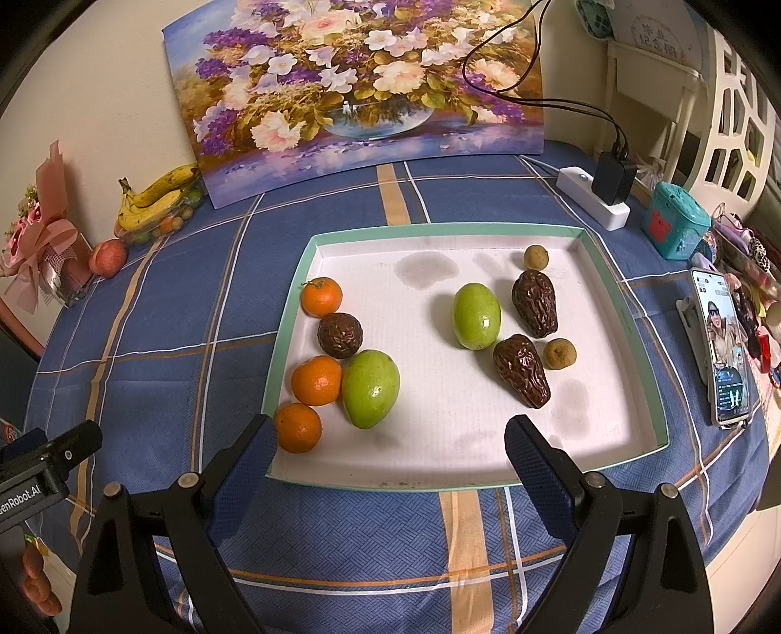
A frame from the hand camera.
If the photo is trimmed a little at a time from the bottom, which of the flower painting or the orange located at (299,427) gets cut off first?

The orange

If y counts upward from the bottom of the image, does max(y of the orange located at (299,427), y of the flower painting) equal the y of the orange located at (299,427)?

No

